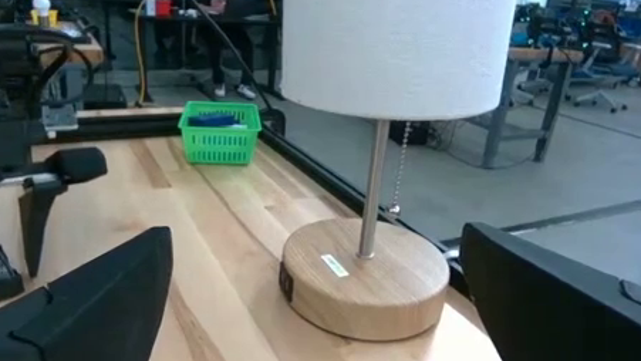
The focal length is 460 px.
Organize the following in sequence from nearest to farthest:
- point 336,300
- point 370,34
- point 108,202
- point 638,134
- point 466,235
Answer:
point 466,235 → point 370,34 → point 336,300 → point 108,202 → point 638,134

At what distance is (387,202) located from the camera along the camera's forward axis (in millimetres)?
2680

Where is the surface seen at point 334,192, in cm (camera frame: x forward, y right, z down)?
(59.2, 1.7, 1.5)

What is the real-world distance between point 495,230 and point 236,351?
26.6cm

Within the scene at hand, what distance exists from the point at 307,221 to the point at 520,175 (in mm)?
3141

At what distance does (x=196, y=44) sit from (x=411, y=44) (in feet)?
15.459

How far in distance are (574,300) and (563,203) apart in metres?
3.208

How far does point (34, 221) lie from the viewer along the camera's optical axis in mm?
355

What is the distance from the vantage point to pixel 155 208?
0.506 meters

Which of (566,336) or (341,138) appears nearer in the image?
(566,336)

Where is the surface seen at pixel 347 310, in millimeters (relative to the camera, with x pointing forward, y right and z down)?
(340, 19, 94)

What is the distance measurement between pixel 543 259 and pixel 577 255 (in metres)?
2.592

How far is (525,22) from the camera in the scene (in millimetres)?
3228

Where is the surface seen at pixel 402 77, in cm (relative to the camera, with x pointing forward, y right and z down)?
(26.9, 4.7, -5.9)

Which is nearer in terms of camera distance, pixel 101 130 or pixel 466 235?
pixel 466 235

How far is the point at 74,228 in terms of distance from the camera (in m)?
0.448

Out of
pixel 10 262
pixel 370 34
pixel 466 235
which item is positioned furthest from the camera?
pixel 10 262

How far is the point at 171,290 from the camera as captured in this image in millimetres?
376

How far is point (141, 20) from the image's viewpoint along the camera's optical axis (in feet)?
13.583

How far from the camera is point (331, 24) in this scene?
271 millimetres

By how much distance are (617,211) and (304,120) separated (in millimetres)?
2395

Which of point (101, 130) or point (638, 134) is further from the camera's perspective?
point (638, 134)

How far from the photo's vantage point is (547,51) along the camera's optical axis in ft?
10.215
